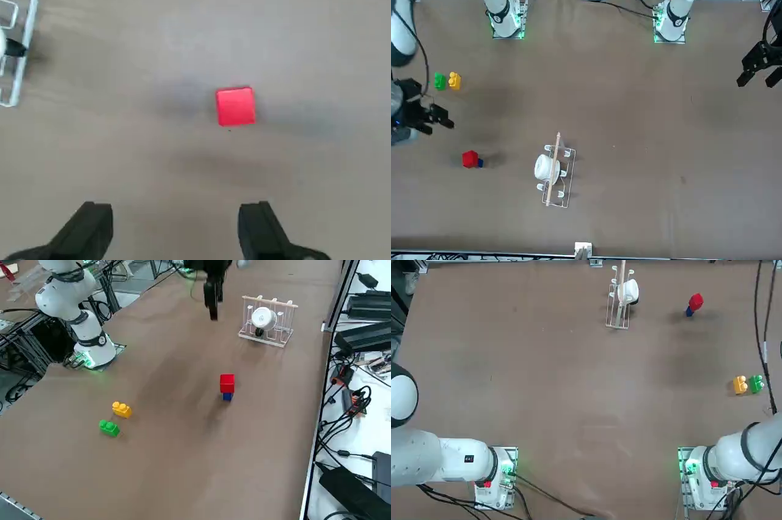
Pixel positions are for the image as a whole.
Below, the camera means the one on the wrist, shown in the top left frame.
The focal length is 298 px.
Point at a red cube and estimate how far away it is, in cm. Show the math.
Location: (236, 106)
Opposite edges: (215, 108), (254, 105)
Size in pixels = √((254 - 215)² + (108 - 105)²) = 39 px
True size ≈ 5.1 cm
Distance = focal length × true size / size in pixels = 298 × 5.1 / 39 = 39.0 cm
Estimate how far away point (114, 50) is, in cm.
50.6
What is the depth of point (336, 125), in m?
0.494
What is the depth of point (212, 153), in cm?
51.7
